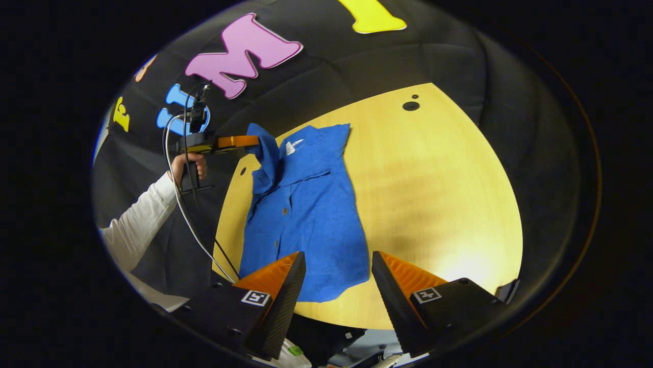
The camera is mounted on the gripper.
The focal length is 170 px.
[request] Tell me how far into the scene point (401,153) sits, measured from the camera.
(a) 20.2 centimetres (b) 35.5 centimetres (c) 11.6 centimetres (d) 62.2 centimetres
[reply] (b) 35.5 centimetres
[request] Work out which of the blue corduroy jacket at pixel (306,204) and point (231,131) is closer to the camera.
(a) point (231,131) (b) the blue corduroy jacket at pixel (306,204)
[reply] (b) the blue corduroy jacket at pixel (306,204)
[request] How far is point (208,111) from where the picture was taken?
(a) 47.5 centimetres (b) 30.4 centimetres
[reply] (a) 47.5 centimetres
[request] Give the depth of the round yellow table at pixel (444,194) relative to the camera.
(a) 25.7 centimetres (b) 49.2 centimetres (c) 13.5 centimetres
[reply] (a) 25.7 centimetres
[request] farther from camera: point (216,255) or point (423,183)?
(a) point (216,255) (b) point (423,183)
[reply] (a) point (216,255)
[request] If I'm looking through this camera, how far away is point (398,104)?
(a) 28.9 centimetres (b) 43.3 centimetres (c) 64.9 centimetres
[reply] (b) 43.3 centimetres
